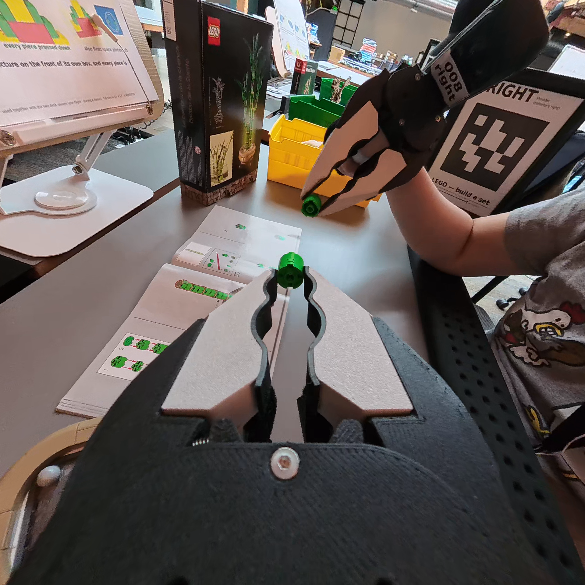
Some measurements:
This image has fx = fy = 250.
**need distance the point at (281, 43) to the point at (138, 0)
[m]**
5.341 meters

**Calculate the distance from the point at (276, 4) to the point at (43, 57). [m]**
1.308 meters

**Find the distance between the point at (536, 502) and the point at (70, 193). [m]**
0.694 meters

